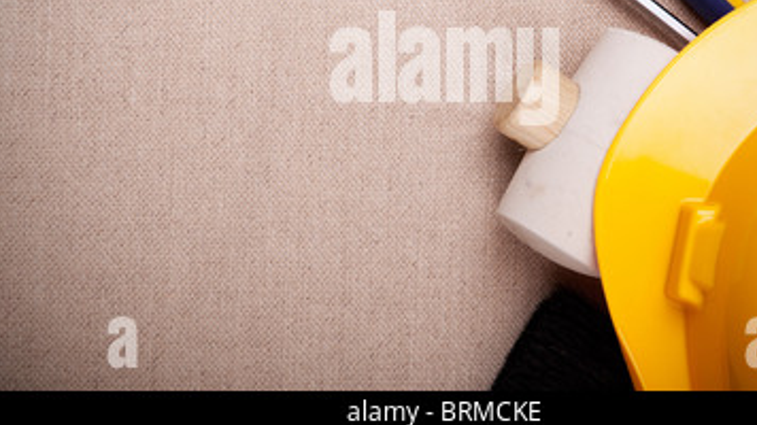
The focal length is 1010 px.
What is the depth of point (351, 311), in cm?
39.9
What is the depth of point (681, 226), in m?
0.340
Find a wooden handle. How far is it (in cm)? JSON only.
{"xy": [536, 107], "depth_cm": 35.8}
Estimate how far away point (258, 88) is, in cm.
40.4
